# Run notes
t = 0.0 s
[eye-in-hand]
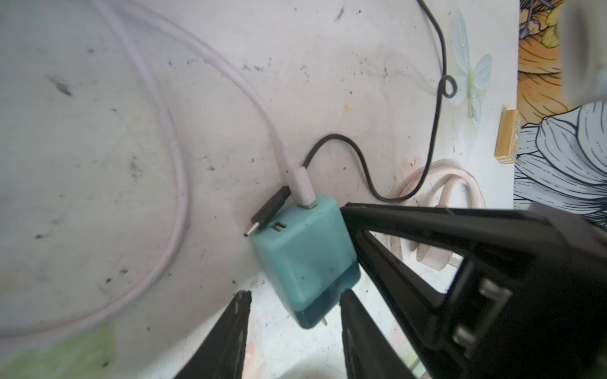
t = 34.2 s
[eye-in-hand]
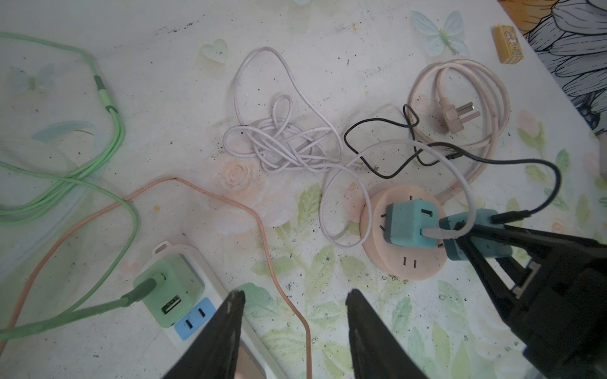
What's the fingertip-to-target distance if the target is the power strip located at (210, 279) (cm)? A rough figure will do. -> The gap between the jaw tips and the power strip located at (210, 279) is about 14 centimeters.
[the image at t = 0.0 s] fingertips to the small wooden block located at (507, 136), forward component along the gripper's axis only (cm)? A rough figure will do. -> The approach depth from the fingertips to the small wooden block located at (507, 136) is about 20 centimeters.
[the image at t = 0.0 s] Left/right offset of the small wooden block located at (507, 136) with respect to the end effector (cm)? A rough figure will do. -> For the fingers to line up with the small wooden block located at (507, 136), the hand should shift 27 centimeters to the right.
